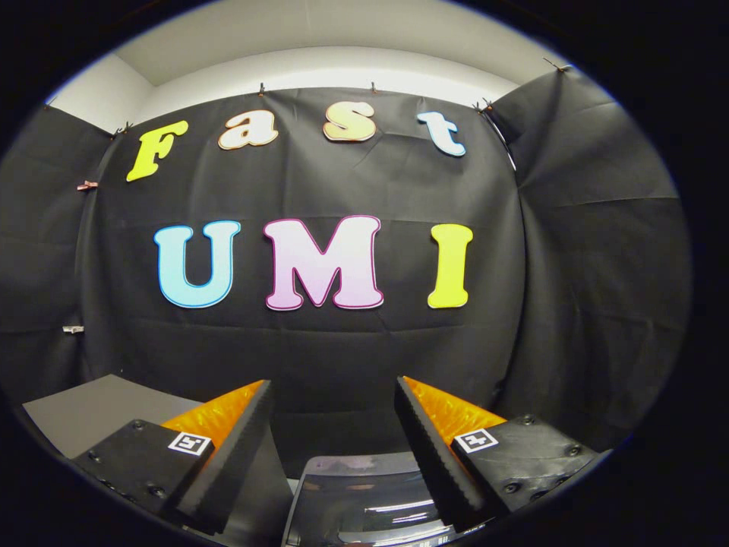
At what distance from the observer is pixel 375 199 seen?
0.751 metres

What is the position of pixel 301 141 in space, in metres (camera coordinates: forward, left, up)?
(0.722, 0.198, 0.522)

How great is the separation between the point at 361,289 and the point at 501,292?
51.1 cm

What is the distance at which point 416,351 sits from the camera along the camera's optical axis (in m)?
0.754

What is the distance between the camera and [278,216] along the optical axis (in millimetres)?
711

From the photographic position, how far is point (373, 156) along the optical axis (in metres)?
0.756

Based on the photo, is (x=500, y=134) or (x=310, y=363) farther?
(x=500, y=134)

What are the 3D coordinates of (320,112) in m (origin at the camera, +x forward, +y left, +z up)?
(0.729, 0.137, 0.693)

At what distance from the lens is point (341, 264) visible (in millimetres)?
731

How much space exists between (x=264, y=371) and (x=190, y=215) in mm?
643

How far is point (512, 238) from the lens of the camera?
0.811m

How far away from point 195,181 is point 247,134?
0.892 feet

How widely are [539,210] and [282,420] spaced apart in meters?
1.278

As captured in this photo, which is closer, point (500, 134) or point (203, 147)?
point (203, 147)

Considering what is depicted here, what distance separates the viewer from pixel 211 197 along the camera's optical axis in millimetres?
675

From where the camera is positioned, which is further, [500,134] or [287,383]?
[500,134]

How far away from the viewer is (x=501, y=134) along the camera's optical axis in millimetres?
837

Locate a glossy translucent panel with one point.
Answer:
(367, 497)
